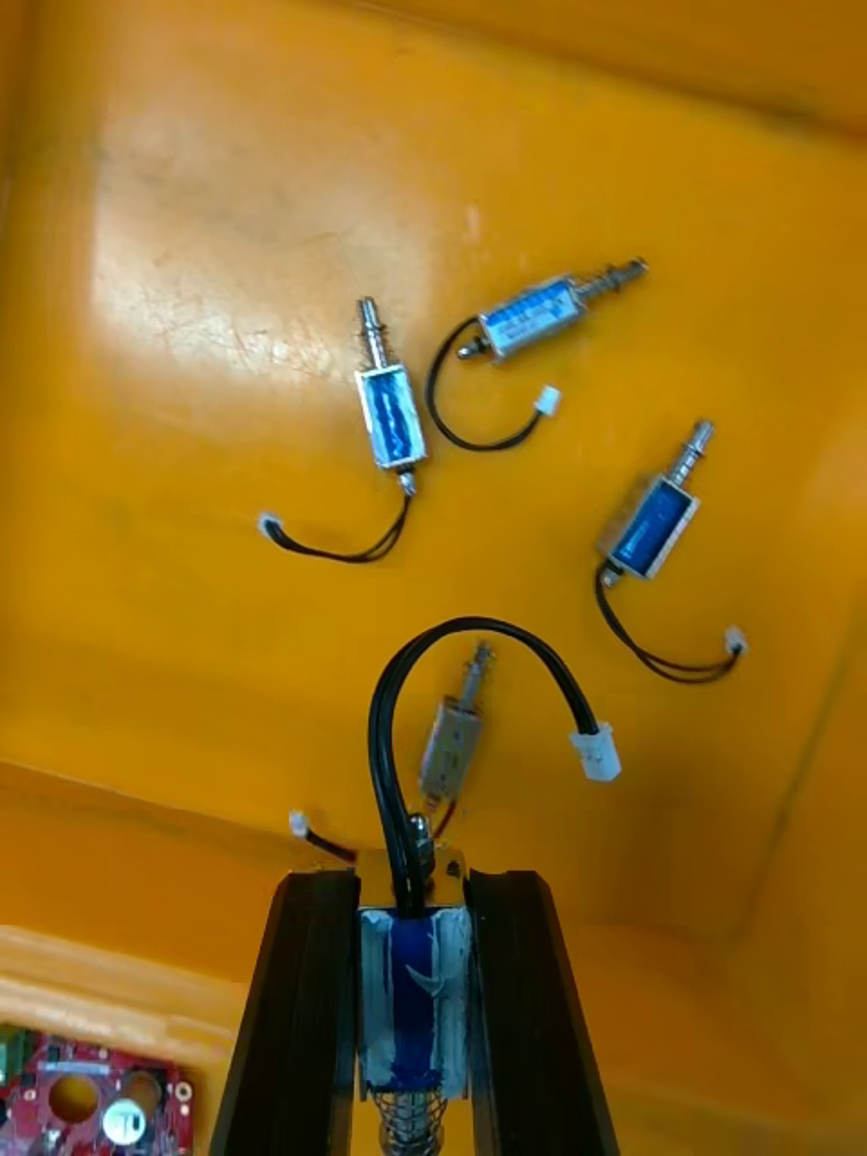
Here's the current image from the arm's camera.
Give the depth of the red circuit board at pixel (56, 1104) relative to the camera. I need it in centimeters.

26.9cm.

